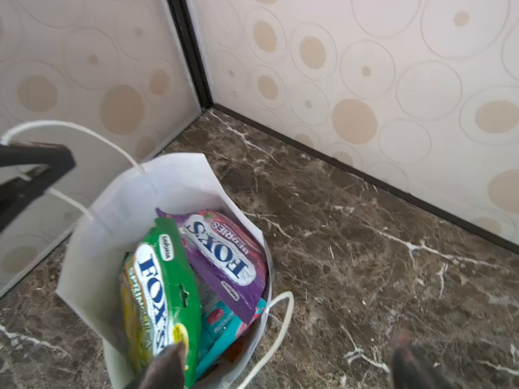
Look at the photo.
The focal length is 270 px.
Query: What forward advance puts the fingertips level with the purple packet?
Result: 16.2 centimetres
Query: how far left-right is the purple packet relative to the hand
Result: left 6.2 centimetres
